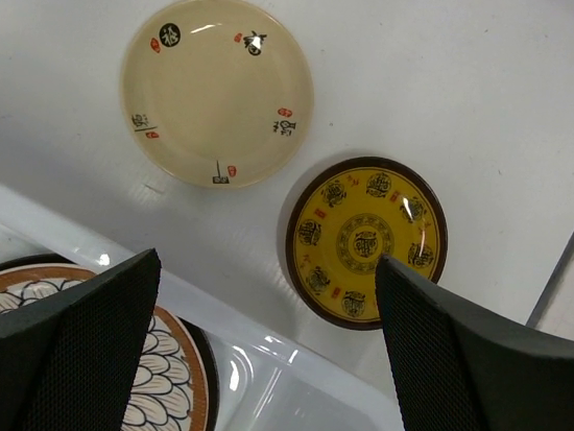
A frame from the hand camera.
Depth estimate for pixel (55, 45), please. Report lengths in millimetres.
306 millimeters
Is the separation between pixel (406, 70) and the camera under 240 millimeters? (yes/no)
no
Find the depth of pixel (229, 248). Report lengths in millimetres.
343 millimeters
